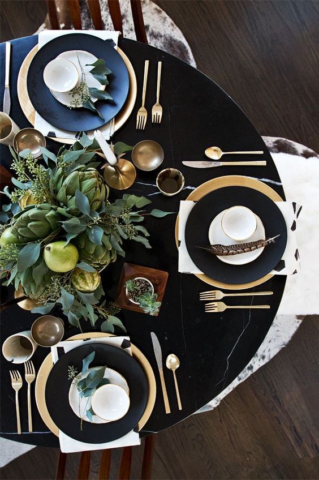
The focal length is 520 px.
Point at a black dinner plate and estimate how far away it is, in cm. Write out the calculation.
Position in the image: (213, 210)
Edges: (185, 229), (285, 239)
Apparent size = √((285 − 185)² + (239 − 229)²) = 100 px
Actual size ≈ 27.5 cm
Distance = focal length × actual size / apparent size = 520 × 27.5 / 100 = 143.0 cm
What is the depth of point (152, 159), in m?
1.477
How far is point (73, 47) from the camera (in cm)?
149.4
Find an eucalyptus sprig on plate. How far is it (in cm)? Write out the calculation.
Position in the image: (87, 384)
Edges: (81, 429), (91, 352)
Apparent size = √((91 − 81)² + (429 − 352)²) = 78 px
Actual size ≈ 20.4 cm
Distance = focal length × actual size / apparent size = 520 × 20.4 / 78 = 136.0 cm
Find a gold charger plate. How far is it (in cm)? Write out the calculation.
Position in the image: (50, 365)
Edges: (35, 388), (154, 376)
Apparent size = √((154 − 35)² + (388 − 376)²) = 120 px
Actual size ≈ 32.8 cm
Distance = focal length × actual size / apparent size = 520 × 32.8 / 120 = 142.1 cm
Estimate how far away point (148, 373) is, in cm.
143.1
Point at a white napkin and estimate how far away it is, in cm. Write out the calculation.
Position in the image: (288, 255)
Edges: (179, 241), (296, 239)
Apparent size = √((296 − 179)² + (241 − 239)²) = 117 px
Actual size ≈ 31.6 cm
Distance = focal length × actual size / apparent size = 520 × 31.6 / 117 = 140.4 cm
